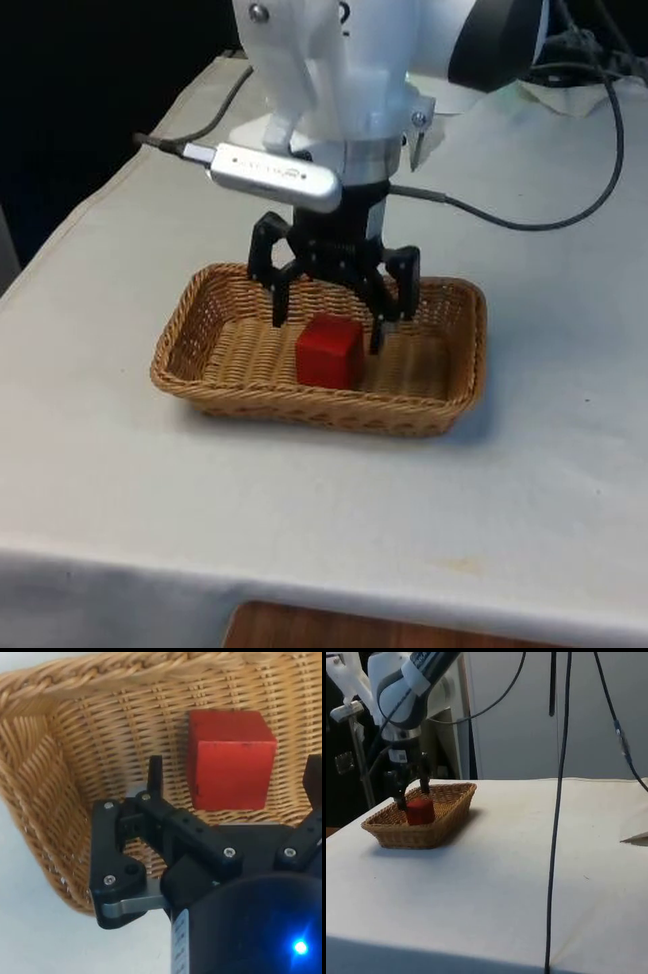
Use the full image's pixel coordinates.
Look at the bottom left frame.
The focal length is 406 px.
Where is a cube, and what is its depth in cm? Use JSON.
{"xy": [229, 758], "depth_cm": 25.1}
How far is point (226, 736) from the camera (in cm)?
25.1
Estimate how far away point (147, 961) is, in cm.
47.6
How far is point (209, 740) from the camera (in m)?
0.24
